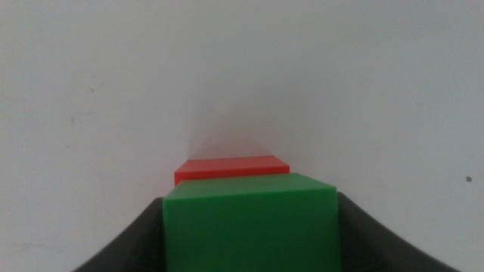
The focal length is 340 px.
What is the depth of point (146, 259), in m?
0.09
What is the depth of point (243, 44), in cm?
20.4
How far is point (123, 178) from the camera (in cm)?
19.3
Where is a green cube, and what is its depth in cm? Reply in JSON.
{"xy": [252, 223], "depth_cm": 9.7}
